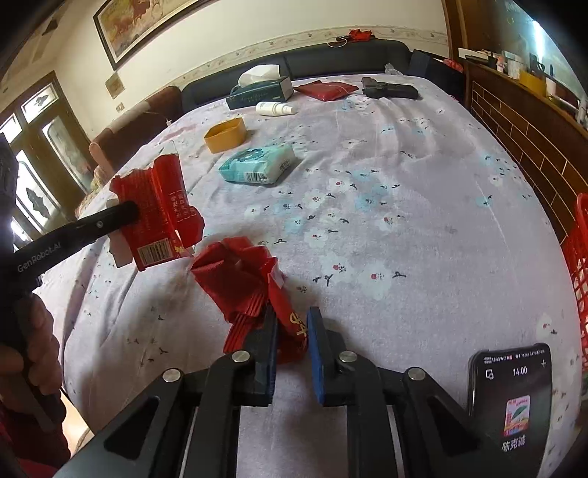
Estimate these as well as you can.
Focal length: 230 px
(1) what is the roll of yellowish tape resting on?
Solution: it's resting on the table, on top of the pale patterned tablecloth.
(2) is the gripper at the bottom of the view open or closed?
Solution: it looks open, with a gap between its two black jaws.
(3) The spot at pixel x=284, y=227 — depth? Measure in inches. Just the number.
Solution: 7.2
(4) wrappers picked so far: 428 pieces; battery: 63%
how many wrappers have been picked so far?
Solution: 428 pieces have been picked so far.
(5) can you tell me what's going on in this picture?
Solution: a black gripper is reaching over a table with a pale patterned tablecloth, with a crumpled red wrapper by its jaws, a hand-held grabber holding another red packet on the left, and tissues, tape and other small items further back.
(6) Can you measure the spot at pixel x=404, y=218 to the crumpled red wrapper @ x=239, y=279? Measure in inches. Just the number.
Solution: 5.1
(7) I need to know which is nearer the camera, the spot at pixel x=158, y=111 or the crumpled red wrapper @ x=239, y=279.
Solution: crumpled red wrapper @ x=239, y=279
